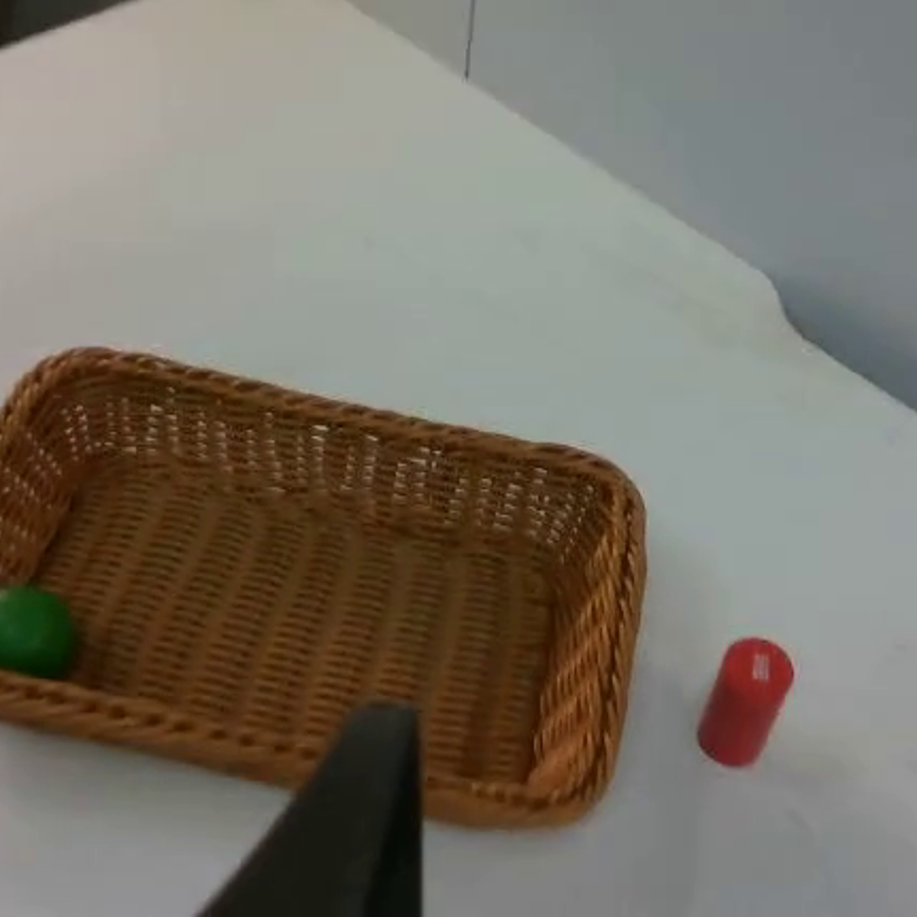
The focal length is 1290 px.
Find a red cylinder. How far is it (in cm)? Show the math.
Location: (756, 677)
Edge pixels: (714, 688), (774, 715)
Apparent size = √((774 − 714)² + (715 − 688)²) = 66 px
Actual size ≈ 2.7 cm
Distance = focal length × actual size ÷ apparent size = 1290 × 2.7 ÷ 66 = 52.8 cm
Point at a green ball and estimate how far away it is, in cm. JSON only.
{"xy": [22, 630], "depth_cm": 53.4}
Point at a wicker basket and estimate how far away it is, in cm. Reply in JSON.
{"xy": [273, 556], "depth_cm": 62.4}
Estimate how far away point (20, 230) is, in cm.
78.0
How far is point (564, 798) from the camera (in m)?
0.482
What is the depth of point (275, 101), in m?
0.903
